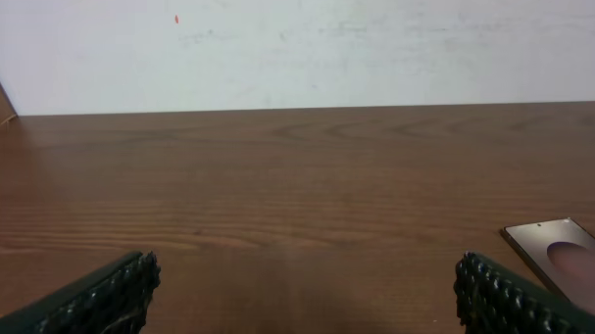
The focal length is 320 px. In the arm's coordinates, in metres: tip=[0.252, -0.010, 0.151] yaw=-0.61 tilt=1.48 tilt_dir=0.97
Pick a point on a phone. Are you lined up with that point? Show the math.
Phone: pixel (572, 263)
Spot straight below the gripper: below the image
Error right in the image ≈ 0.235 m
Error up in the image ≈ 0.129 m
Image right, in the arm's axes = (cos(yaw), sin(yaw)) = (cos(-0.61), sin(-0.61)) = (0.820, -0.573)
Image up, in the arm's axes = (-sin(yaw), cos(yaw)) = (0.573, 0.820)
Move = error right × image right + error up × image up = 0.235 × (0.820, -0.573) + 0.129 × (0.573, 0.820) = (0.267, -0.029) m
Goal = tip + move = (0.252, -0.010) + (0.267, -0.029) = (0.519, -0.039) m
Length of the move = √(0.267² + (-0.029)²) = 0.269 m
Lined up (within 0.02 m)? 0.269 ≥ 0.02, so no
